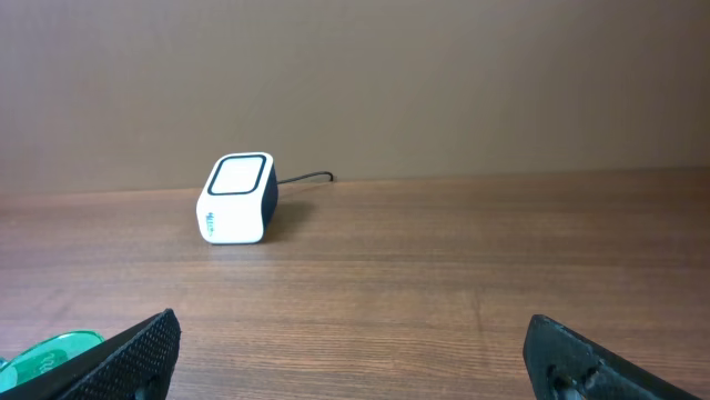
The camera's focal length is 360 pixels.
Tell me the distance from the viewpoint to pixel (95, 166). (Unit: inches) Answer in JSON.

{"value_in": 27.0}

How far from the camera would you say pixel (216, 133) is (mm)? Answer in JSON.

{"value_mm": 632}

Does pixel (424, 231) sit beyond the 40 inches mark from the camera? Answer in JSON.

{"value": false}

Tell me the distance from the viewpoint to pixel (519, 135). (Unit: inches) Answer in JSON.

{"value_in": 22.9}

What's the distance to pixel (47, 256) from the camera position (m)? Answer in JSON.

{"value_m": 0.506}

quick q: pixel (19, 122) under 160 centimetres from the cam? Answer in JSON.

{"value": true}

